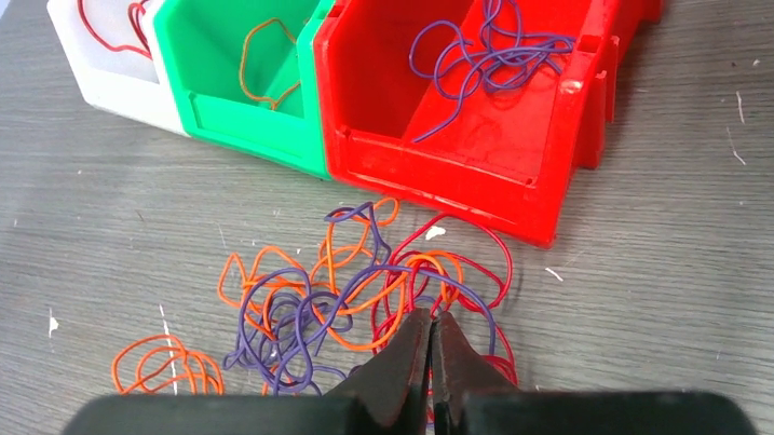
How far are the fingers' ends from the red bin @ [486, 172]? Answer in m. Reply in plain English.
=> I'd put it at 0.074m.
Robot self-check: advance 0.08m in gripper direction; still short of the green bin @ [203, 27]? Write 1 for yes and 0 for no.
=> 1
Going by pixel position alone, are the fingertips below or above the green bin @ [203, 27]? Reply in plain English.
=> The fingertips appear below the green bin @ [203, 27] in the camera image.
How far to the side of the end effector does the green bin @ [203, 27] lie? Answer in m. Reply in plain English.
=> 0.131m left, roughly.
